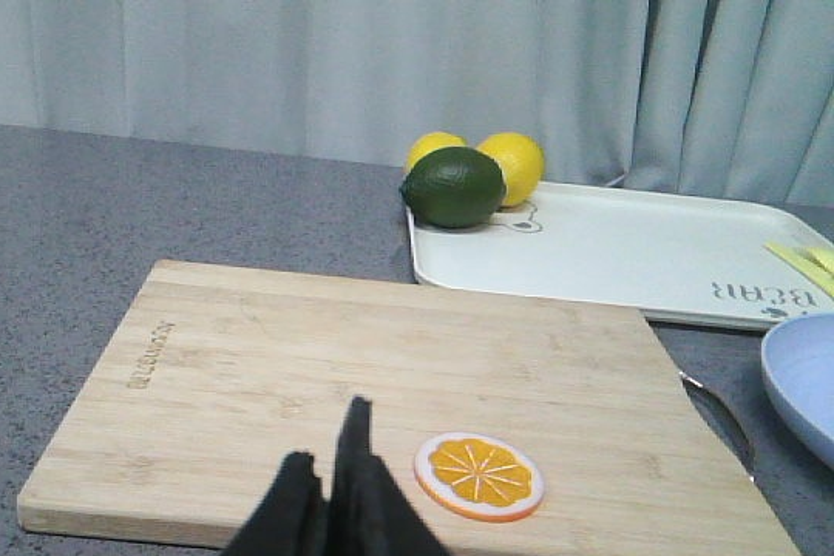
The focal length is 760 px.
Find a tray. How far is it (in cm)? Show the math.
Pixel: (681, 258)
Edge pixels: (409, 231), (795, 270)
Apparent span = √((795 − 409)² + (270 − 231)²) = 388 px
True span ≈ 32.5 cm
Distance from the camera = focal length × true span / apparent span = 760 × 32.5 / 388 = 63.7 cm
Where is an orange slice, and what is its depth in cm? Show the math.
Pixel: (471, 471)
Edge pixels: (415, 455), (541, 497)
Apparent span = √((541 − 415)² + (497 − 455)²) = 133 px
True span ≈ 5.8 cm
Distance from the camera = focal length × true span / apparent span = 760 × 5.8 / 133 = 33.1 cm
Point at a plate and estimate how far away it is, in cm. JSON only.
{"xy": [797, 346], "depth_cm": 48.8}
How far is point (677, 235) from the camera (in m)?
0.694
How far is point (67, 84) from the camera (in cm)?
77.8
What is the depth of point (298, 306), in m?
0.475
